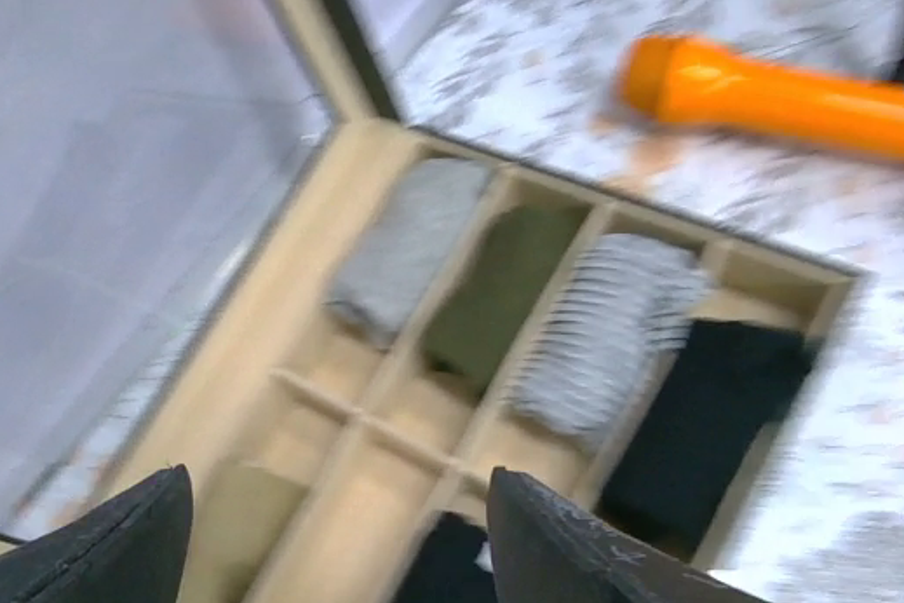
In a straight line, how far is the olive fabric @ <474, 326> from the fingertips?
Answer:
about 10.0 inches
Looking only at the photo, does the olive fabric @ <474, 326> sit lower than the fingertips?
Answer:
no
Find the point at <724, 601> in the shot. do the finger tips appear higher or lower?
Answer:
higher
